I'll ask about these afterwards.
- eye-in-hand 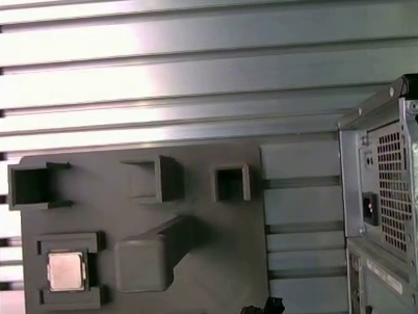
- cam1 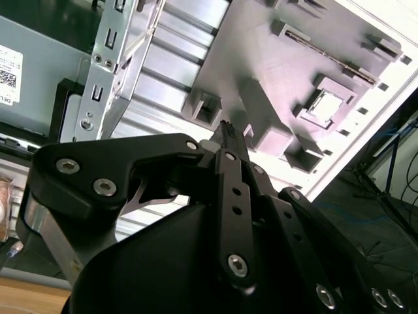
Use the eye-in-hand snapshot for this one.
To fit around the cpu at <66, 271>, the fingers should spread 3.4 cm.
